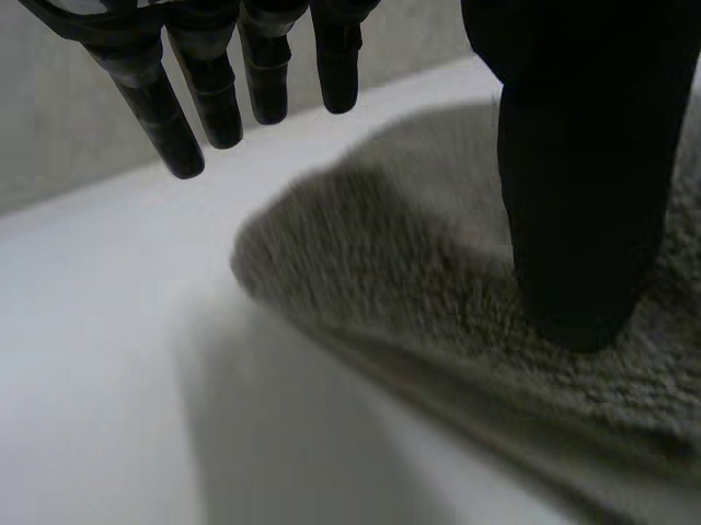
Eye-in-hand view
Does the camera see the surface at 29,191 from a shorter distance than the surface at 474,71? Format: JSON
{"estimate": true}

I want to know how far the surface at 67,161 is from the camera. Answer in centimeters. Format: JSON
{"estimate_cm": 59.4}

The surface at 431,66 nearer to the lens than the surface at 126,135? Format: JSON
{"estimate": false}

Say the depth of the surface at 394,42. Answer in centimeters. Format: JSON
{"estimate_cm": 76.0}

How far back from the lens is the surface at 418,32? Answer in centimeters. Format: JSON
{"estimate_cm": 77.5}

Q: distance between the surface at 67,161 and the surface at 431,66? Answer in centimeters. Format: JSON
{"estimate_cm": 62.8}

